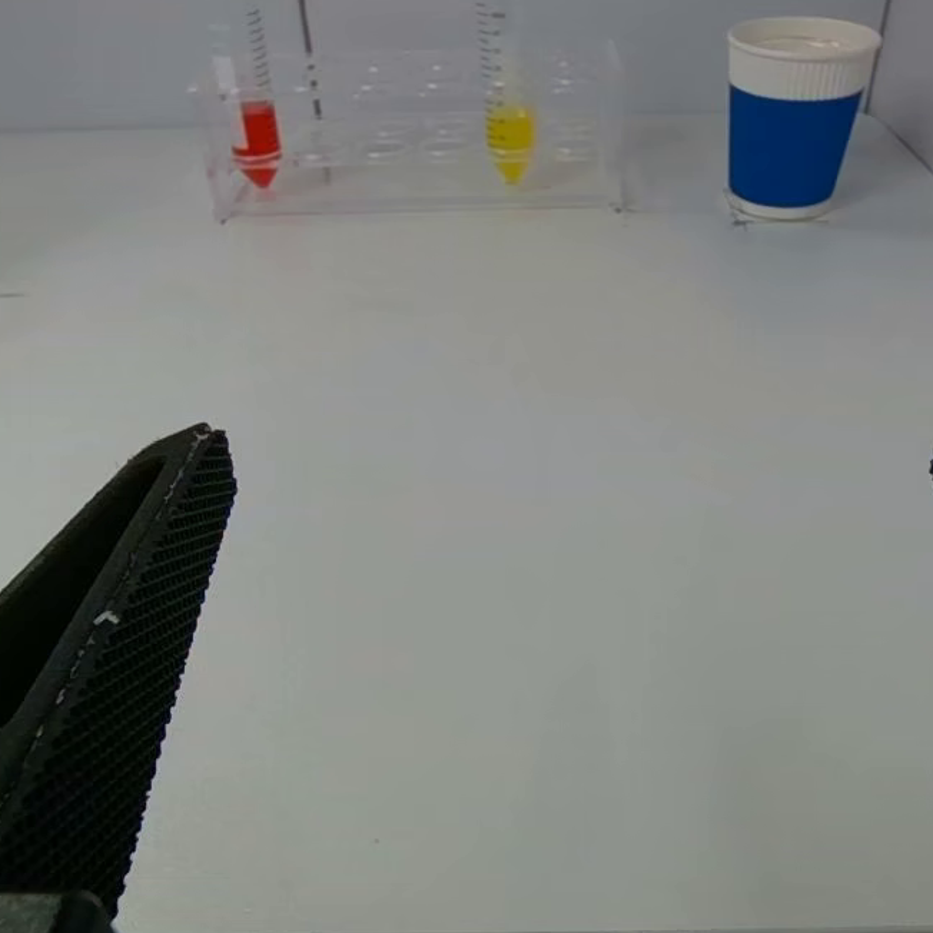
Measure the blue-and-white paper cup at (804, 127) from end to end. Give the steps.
Actual size ≈ 10.8 cm
Edge pixels: (804, 17), (804, 218)
Apparent size = 218 − 17 = 201 px
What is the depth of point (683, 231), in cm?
50.6
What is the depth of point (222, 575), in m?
0.304
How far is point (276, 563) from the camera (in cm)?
30.8
